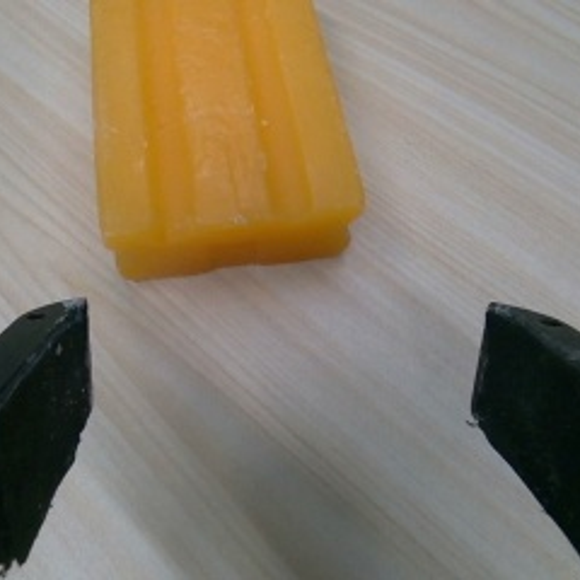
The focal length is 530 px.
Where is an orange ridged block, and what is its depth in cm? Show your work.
Location: (230, 187)
Endpoints: (97, 141), (344, 128)
Apparent size = √((344 − 97)² + (141 − 128)²) = 247 px
True size ≈ 6.9 cm
Depth = focal length × true size ÷ apparent size = 530 × 6.9 ÷ 247 = 14.8 cm
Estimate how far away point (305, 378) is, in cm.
15.2
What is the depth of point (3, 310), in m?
0.161
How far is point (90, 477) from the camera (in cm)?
14.3
